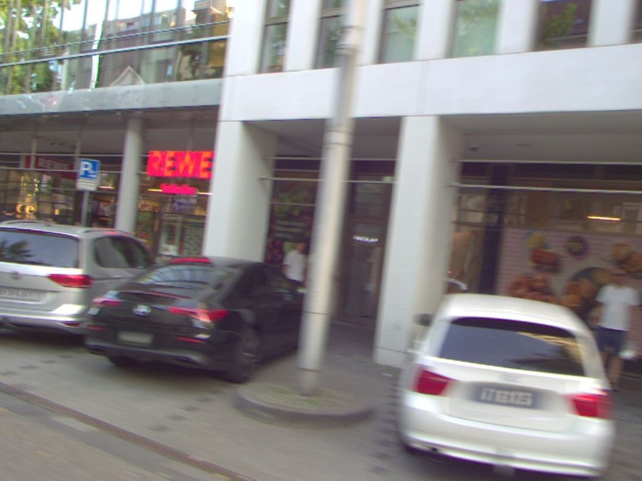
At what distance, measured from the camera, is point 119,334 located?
6781mm

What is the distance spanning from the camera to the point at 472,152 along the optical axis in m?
11.6

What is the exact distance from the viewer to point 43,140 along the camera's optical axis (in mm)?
18747

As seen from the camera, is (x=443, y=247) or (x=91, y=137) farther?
(x=91, y=137)

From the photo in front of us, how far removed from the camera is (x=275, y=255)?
15563 millimetres

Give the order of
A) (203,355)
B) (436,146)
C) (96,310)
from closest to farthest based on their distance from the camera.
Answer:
(203,355)
(96,310)
(436,146)

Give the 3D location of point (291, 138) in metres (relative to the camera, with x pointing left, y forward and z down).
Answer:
(0.56, 12.21, -1.96)

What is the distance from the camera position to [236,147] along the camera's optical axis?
1152 centimetres

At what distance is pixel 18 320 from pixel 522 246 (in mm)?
8791

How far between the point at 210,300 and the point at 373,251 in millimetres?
8687

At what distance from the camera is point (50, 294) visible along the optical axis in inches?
323

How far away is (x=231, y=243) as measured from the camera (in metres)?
11.5

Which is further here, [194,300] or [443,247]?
[443,247]

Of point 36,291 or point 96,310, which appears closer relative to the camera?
point 96,310

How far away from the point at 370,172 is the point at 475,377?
10020 millimetres

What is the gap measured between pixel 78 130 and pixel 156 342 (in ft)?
38.1

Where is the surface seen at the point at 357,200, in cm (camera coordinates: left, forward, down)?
(-90, 1462, -93)

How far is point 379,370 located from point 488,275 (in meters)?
4.27

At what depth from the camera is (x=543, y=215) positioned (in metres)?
14.1

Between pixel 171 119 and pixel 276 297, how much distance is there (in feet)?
21.6

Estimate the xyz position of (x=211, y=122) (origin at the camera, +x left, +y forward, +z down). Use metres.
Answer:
(2.33, 13.44, -2.45)

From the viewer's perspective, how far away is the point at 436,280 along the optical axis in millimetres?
9447

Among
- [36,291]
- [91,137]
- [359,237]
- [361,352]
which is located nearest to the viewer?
[36,291]
